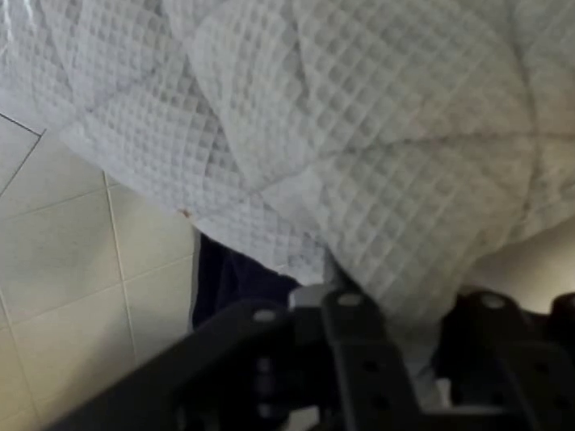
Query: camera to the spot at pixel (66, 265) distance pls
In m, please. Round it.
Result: It's roughly 0.52 m from the lens.
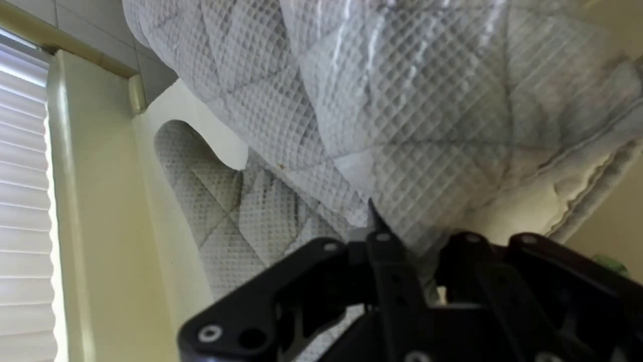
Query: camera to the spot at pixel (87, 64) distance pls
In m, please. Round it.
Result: It's roughly 0.46 m from the lens.
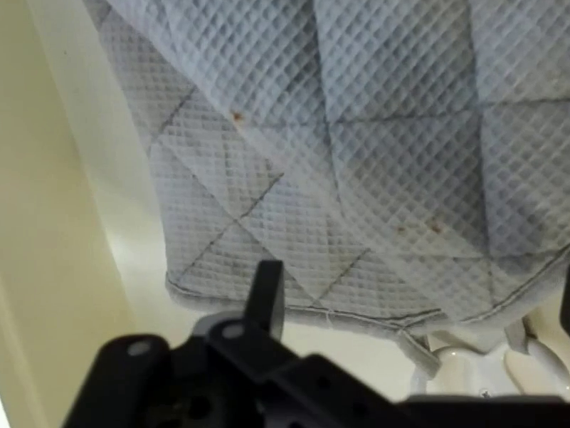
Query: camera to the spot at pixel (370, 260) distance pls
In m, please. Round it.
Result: It's roughly 0.23 m from the lens.
